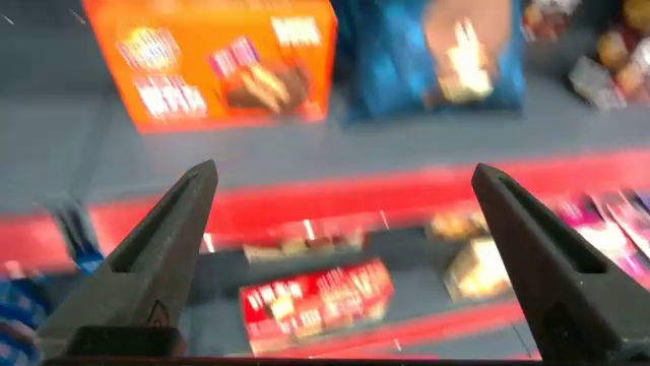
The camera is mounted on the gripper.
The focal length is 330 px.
**Question:** the red waffle box at column 308, row 305, width
Answer in centimeters.
**Answer:** 10.3

**Question:** I'd like the real length of the red waffle box at column 308, row 305, please. Answer in centimeters.
**Answer:** 23.6

**Question:** Which one's further back, the red waffle box at column 308, row 305 or the cracker box at column 219, row 62?
**Answer:** red waffle box

